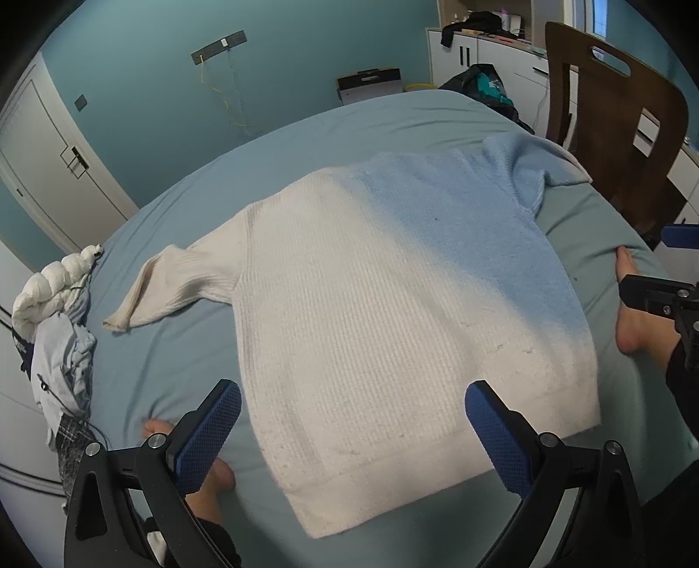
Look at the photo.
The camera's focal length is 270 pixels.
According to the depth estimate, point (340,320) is 0.397 metres from the camera.
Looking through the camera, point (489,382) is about 0.321 metres away.
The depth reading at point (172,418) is 0.375 metres.
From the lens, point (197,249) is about 0.547 metres away.
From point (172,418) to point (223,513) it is 0.196 metres.
